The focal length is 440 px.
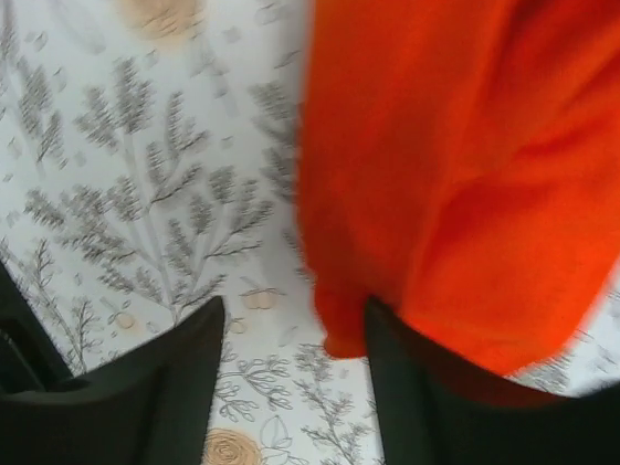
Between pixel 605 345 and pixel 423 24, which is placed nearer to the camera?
pixel 423 24

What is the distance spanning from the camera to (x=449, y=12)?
106 mm

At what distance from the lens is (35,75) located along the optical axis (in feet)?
0.508

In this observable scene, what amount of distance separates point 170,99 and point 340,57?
2.60 inches

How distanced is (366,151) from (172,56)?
7.5cm

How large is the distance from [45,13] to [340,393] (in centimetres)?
19.4

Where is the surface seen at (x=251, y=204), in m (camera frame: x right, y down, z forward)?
(-0.023, -0.011, 0.168)

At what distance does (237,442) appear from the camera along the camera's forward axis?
9.03 inches

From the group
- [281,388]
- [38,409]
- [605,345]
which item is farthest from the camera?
[281,388]

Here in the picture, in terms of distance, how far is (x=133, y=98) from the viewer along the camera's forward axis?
0.509ft

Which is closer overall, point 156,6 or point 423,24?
point 423,24

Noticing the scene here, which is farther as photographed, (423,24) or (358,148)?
(358,148)

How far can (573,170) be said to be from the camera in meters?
0.144

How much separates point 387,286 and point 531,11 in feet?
0.291

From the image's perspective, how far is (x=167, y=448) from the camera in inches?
3.04

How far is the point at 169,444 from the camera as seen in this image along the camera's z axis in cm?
7.8

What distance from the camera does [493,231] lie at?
151mm

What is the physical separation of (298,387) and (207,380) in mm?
107

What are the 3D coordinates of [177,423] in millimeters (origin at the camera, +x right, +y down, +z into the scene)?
(-26, 38, 83)

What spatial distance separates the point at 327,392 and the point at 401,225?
0.111 m

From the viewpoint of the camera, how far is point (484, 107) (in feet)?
0.397

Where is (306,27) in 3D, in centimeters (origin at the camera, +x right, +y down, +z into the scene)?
(-0.1, -6.5, 14.0)

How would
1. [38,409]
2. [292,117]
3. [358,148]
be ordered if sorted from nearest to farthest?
[38,409]
[358,148]
[292,117]
